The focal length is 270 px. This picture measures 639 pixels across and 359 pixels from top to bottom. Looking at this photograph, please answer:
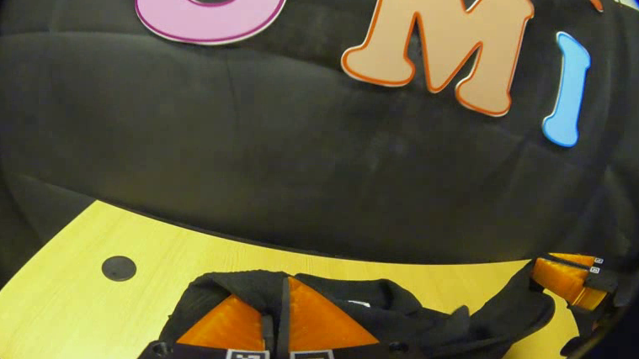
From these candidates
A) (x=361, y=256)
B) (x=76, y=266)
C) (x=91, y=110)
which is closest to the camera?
(x=76, y=266)

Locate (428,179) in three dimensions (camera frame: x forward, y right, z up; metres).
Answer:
(0.422, 0.182, -0.003)

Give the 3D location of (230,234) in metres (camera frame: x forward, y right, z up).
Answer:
(0.446, -0.155, -0.115)

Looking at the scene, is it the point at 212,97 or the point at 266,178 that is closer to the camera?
the point at 212,97

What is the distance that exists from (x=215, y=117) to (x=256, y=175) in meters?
0.113

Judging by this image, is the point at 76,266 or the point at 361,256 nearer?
the point at 76,266

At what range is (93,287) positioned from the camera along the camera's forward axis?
0.223m

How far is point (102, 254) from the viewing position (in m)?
0.276

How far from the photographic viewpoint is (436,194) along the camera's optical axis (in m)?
0.444

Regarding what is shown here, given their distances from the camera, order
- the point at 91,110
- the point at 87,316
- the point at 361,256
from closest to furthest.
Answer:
the point at 87,316 < the point at 91,110 < the point at 361,256

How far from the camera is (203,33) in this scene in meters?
0.284

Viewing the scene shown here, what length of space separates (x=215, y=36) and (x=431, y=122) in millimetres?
337

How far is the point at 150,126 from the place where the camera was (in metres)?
0.330

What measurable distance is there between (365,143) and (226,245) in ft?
0.922

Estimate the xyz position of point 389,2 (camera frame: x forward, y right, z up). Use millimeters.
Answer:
(269, 103, 257)

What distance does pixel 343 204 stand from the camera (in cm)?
42.9

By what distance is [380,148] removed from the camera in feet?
1.241

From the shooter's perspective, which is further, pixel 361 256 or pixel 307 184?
pixel 361 256

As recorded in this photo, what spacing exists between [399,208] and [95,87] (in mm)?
560

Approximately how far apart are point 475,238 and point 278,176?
18.99 inches

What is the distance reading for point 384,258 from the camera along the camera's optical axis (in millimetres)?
526

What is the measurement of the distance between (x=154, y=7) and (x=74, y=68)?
7.43 inches

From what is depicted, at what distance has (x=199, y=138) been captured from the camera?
1.142 feet
